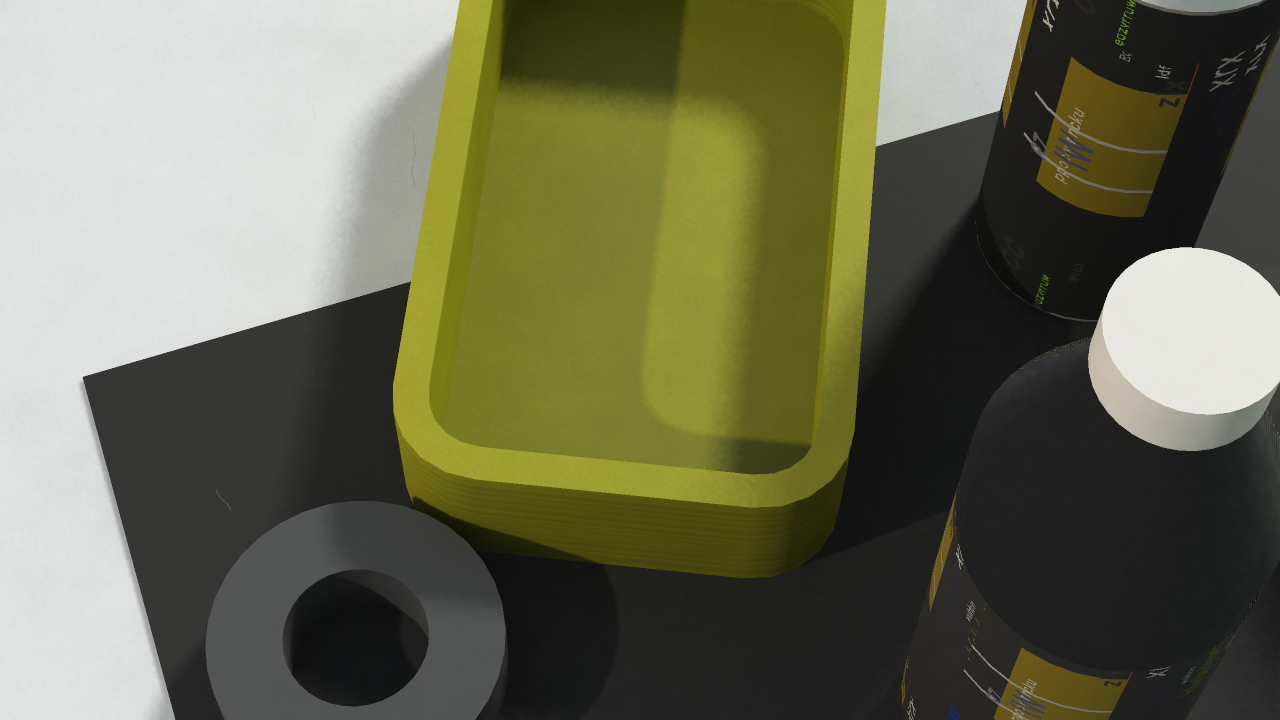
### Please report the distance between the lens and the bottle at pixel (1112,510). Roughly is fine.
Roughly 413 mm.

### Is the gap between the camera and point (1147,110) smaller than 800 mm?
yes

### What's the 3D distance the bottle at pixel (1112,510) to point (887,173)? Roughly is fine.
Somewhere around 222 mm.

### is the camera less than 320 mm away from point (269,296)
no

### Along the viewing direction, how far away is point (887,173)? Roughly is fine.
Roughly 623 mm from the viewpoint.

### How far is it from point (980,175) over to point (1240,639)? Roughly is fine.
They're about 134 mm apart.

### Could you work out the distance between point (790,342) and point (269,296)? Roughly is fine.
Roughly 127 mm in a straight line.

